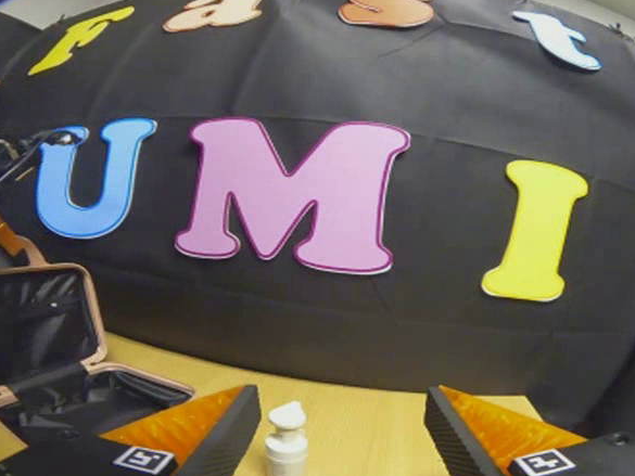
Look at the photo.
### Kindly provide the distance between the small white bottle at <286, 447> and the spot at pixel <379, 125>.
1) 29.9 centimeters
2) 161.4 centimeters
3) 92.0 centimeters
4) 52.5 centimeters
4

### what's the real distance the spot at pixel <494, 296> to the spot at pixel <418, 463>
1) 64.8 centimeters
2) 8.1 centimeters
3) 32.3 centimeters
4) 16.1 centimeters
3

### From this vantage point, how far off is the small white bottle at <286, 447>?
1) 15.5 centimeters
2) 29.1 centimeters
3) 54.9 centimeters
2

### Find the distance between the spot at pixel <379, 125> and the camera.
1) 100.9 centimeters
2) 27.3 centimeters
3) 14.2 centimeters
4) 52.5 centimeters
4

